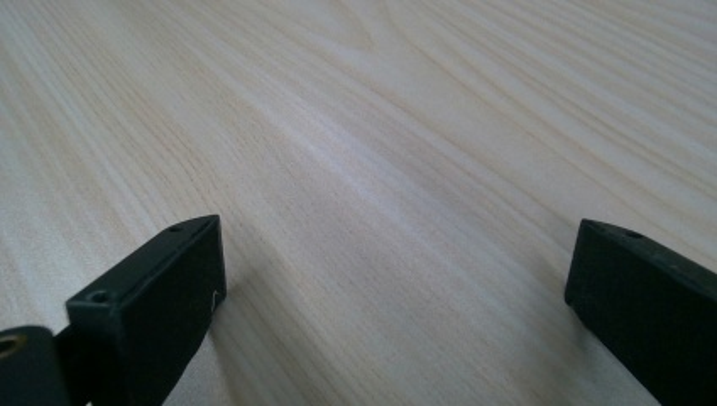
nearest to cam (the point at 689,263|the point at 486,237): point at 689,263
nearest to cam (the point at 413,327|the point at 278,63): point at 413,327
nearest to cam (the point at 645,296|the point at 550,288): point at 645,296
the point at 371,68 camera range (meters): 0.14
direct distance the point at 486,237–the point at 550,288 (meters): 0.02
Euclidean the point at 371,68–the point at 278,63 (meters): 0.04
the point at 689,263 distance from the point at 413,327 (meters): 0.06
